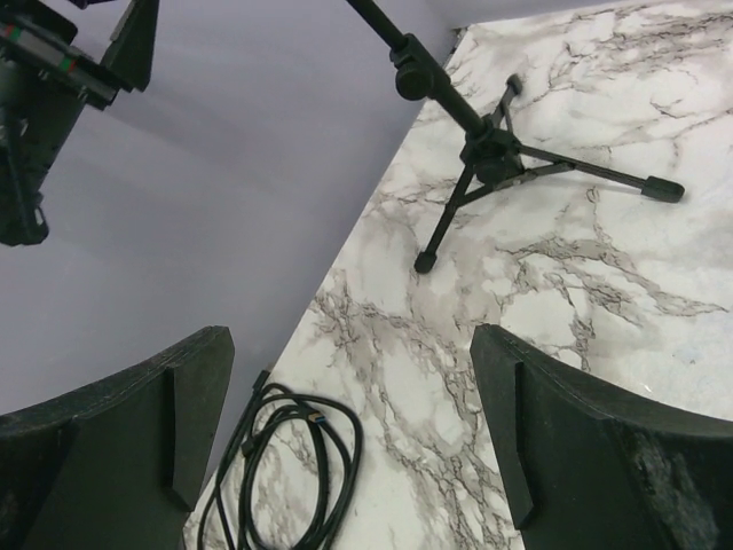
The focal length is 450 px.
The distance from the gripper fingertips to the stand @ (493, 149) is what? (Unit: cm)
22.5
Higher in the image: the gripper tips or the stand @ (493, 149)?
the stand @ (493, 149)
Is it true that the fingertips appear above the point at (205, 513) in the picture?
yes
